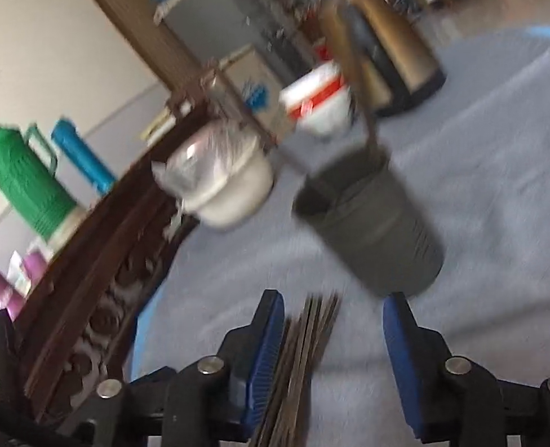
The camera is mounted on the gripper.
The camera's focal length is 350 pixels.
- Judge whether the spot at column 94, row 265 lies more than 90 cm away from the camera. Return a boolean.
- false
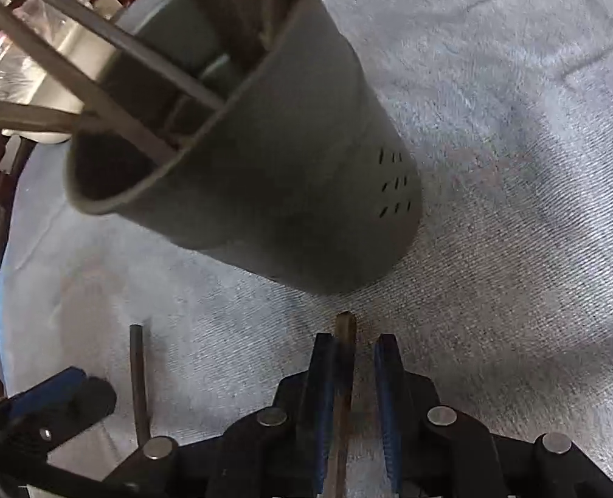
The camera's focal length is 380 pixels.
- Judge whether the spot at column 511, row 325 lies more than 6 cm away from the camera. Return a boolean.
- true
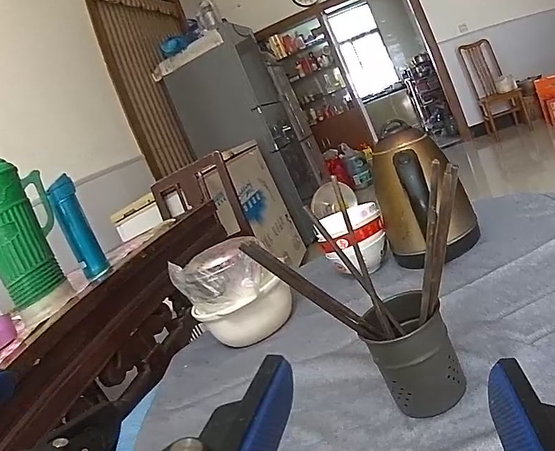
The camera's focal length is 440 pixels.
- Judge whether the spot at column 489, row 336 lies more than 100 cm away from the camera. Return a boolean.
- false
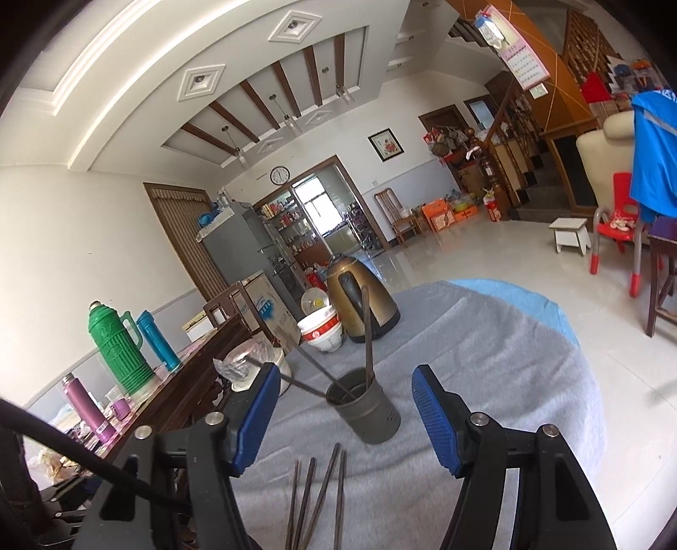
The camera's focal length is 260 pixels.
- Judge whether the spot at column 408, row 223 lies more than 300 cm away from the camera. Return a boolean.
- true
